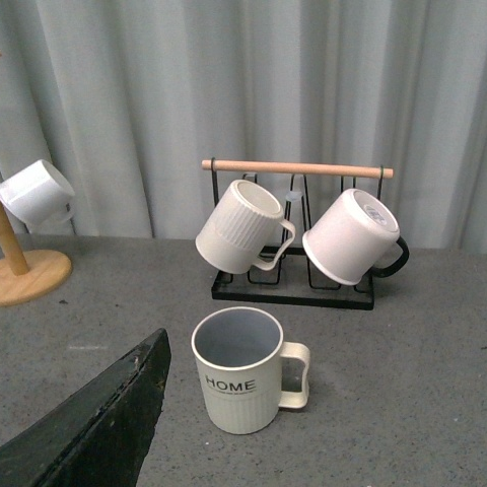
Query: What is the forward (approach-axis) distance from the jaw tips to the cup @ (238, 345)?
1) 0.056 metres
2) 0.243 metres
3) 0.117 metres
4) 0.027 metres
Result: 2
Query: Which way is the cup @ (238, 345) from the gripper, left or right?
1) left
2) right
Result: 1
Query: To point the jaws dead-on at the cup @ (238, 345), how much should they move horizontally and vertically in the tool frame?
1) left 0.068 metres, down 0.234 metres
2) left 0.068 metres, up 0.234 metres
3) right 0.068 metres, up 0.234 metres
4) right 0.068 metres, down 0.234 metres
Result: 1
